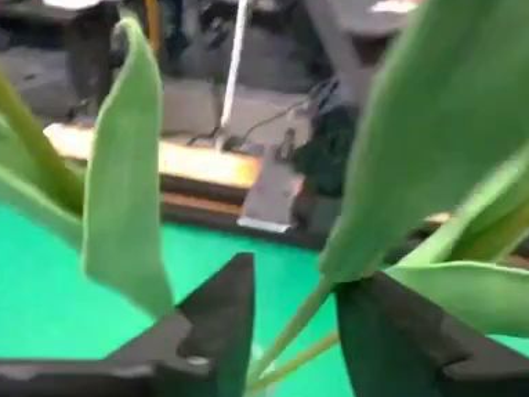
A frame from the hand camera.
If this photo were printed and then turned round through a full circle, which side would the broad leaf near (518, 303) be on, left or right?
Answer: right
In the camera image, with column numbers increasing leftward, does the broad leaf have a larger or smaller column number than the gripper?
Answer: smaller
